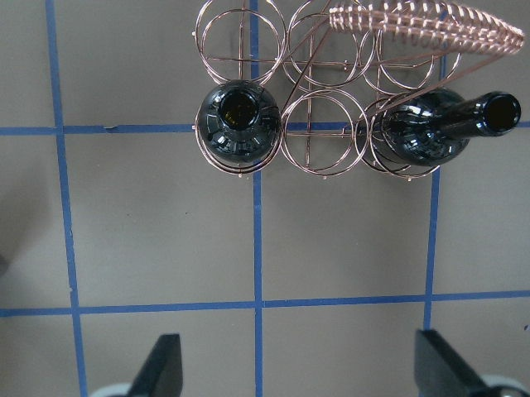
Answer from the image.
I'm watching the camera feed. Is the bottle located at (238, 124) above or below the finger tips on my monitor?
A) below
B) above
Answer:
B)
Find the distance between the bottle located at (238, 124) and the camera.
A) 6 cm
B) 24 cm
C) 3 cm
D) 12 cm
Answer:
B)
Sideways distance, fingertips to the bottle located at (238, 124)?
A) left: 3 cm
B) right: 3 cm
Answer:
A)
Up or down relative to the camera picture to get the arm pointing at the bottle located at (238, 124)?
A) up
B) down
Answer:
A)
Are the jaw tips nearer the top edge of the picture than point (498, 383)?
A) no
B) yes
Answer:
B)
